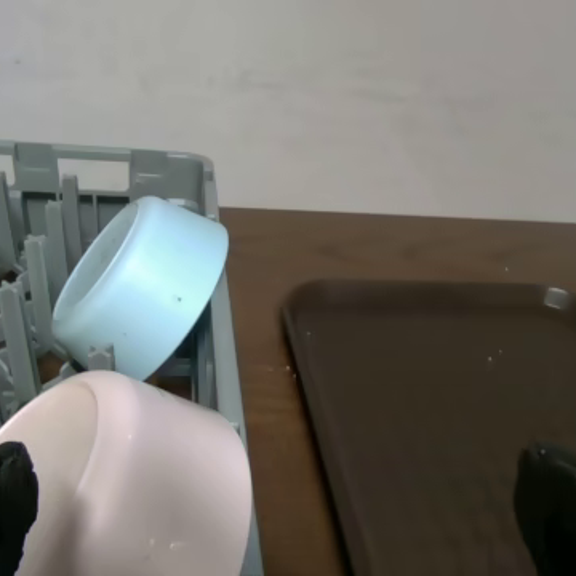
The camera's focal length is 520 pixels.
What is the distance that the fingertips are from the white bowl near (132, 472)?
a) 0.058 meters b) 0.108 meters
a)
